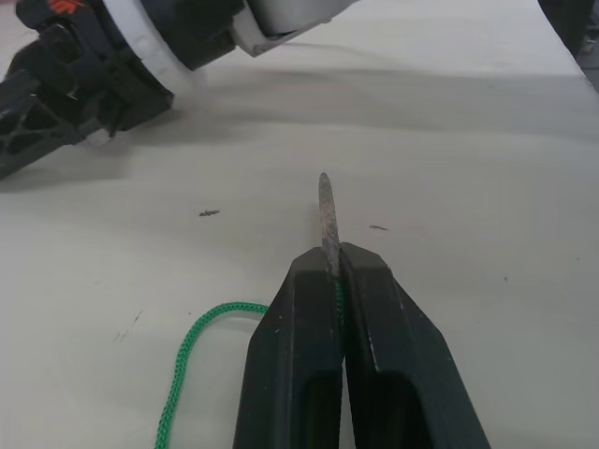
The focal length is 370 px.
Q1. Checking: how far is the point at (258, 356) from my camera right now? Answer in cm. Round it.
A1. 6

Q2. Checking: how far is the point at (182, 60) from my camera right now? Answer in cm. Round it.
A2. 15

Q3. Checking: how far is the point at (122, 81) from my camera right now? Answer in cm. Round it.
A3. 15

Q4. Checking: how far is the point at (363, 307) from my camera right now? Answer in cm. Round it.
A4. 7

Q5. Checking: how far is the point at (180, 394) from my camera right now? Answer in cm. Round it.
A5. 10

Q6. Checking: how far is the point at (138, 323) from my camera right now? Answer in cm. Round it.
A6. 12

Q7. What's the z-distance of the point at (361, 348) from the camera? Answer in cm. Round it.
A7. 6

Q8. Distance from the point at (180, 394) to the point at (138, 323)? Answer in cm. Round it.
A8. 3

